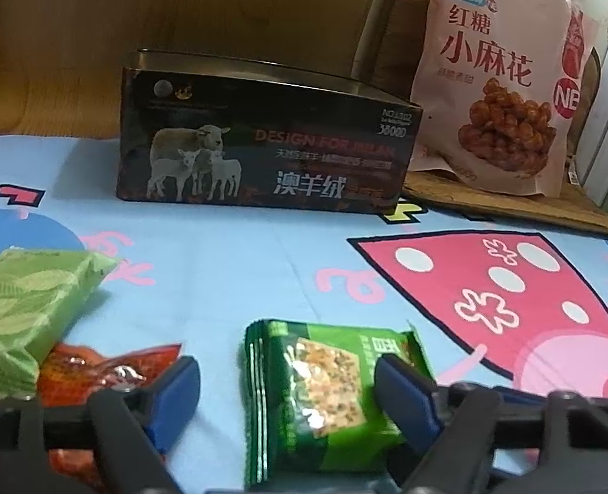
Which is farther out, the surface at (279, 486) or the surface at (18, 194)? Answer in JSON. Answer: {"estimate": "surface at (18, 194)"}
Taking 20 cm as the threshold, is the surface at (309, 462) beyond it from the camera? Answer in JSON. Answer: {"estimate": false}
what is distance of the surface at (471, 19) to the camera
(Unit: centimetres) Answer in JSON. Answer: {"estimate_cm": 36.5}
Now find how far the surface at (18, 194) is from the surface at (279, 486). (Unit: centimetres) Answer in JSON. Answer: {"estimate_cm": 23.6}
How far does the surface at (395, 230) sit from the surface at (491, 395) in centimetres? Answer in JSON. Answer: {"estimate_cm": 21.9}
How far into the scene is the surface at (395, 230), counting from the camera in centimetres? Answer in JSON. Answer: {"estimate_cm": 31.3}
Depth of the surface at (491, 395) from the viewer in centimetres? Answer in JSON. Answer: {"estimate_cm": 10.0}
